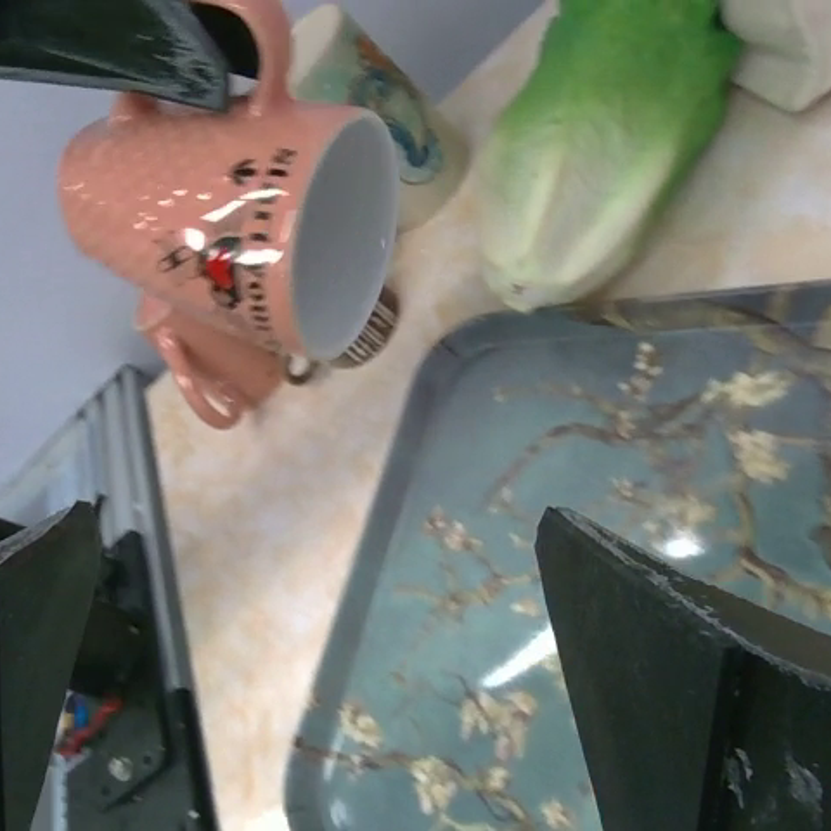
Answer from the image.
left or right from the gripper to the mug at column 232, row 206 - Left
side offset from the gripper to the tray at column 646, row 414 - Right: 15.2 centimetres
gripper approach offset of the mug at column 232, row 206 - 7.6 centimetres
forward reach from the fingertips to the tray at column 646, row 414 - 15.2 centimetres
